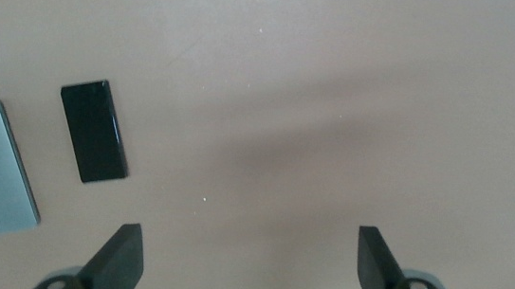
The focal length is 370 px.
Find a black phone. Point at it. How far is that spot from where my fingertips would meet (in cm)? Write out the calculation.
Where the fingertips would meet: at (254, 234), depth ≈ 16.4 cm
Black phone: at (87, 101), depth ≈ 55.6 cm
Ahead = object depth - fingertip depth = 55.6 - 16.4 = 39.2 cm
Right of the fingertips ≈ -28.0 cm
Down from the fingertips ≈ -5.8 cm
Straight-line distance = √(ahead² + right² + down²) = √(39.2² + (-28.0)² + (-5.8)²) = 48.5 cm
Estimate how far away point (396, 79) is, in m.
0.57
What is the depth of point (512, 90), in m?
0.58
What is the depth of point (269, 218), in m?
0.60
